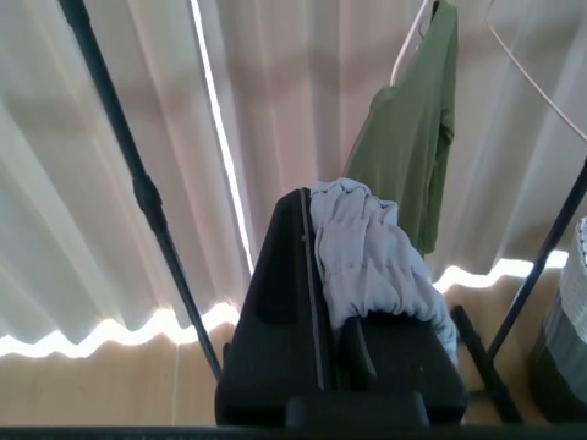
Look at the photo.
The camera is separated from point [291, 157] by 92 cm.
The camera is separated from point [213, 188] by 94 cm.
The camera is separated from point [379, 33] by 77 cm.
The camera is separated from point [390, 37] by 77 cm.
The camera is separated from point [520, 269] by 138 cm.
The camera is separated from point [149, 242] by 104 cm.
